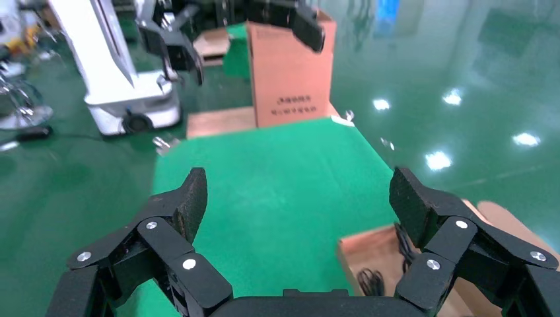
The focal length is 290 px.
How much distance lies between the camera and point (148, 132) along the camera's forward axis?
6.554ft

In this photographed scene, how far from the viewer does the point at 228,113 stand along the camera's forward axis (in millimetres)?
2059

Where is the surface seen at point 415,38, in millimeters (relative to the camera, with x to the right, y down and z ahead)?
(1399, -1288, 2989)

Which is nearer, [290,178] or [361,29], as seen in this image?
[290,178]

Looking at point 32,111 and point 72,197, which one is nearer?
point 72,197

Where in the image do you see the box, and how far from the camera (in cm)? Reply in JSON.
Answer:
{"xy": [377, 255], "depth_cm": 53.9}

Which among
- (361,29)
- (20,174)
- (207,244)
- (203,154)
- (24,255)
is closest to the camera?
(207,244)

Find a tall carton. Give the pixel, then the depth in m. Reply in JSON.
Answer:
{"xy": [290, 66], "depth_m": 1.312}

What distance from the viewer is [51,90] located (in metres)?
2.57

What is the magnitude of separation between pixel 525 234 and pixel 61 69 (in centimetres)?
380.8

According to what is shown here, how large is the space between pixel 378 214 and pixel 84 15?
6.009 feet

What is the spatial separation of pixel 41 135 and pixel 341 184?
2.19m

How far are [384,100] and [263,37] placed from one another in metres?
1.19

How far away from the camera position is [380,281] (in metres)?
0.50

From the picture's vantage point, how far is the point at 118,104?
6.025ft

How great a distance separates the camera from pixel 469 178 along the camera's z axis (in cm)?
145.0

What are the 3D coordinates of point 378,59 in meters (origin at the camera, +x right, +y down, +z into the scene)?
(0.885, -0.939, 2.623)

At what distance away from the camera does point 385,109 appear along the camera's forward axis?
1989mm

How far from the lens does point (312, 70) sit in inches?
52.87
